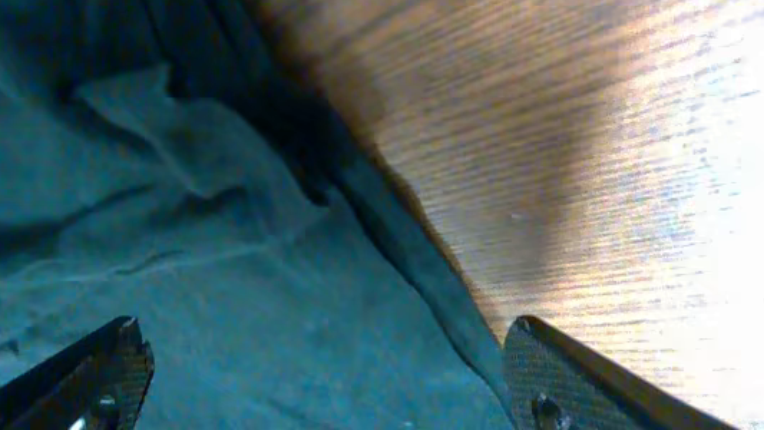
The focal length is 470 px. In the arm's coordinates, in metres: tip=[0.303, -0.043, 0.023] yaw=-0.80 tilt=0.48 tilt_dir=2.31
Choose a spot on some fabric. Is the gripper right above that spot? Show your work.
Fabric: at (129, 179)
Where the gripper would land: (383, 258)
Error right in the image ≈ -0.091 m
Error up in the image ≈ 0.004 m
Image right, in the arm's axes = (cos(yaw), sin(yaw)) = (cos(-0.80), sin(-0.80)) = (0.697, -0.717)
Image up, in the arm's axes = (-sin(yaw), cos(yaw)) = (0.717, 0.697)
Move = error right × image right + error up × image up = -0.091 × (0.697, -0.717) + 0.004 × (0.717, 0.697) = (-0.061, 0.068) m
Target = tip + move = (0.303, -0.043) + (-0.061, 0.068) = (0.242, 0.025) m
Distance to move = √((-0.061)² + 0.068²) = 0.091 m
Lined up (within 0.02 m)? 0.091 ≥ 0.02, so no
